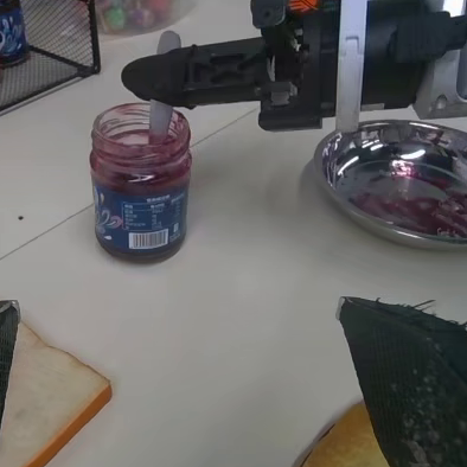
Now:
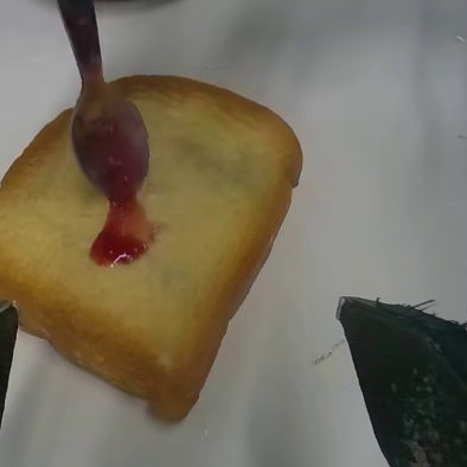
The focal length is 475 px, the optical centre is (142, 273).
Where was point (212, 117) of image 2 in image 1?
out of view
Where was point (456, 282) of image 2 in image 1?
out of view
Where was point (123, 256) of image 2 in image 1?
out of view
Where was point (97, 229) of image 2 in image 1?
out of view
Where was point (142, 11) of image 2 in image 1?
[436, 268]
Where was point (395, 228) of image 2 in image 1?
out of view
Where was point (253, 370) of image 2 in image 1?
out of view
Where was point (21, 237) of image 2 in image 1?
out of view
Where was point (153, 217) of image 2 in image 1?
out of view
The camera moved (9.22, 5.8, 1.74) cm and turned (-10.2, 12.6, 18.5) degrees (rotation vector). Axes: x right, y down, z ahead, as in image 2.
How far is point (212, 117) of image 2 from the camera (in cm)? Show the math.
Match in image 1: out of view, so can't triangulate
Depth ≈ 20.1 cm
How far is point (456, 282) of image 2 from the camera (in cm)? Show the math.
Match in image 1: out of view, so can't triangulate
Depth ≈ 17.2 cm
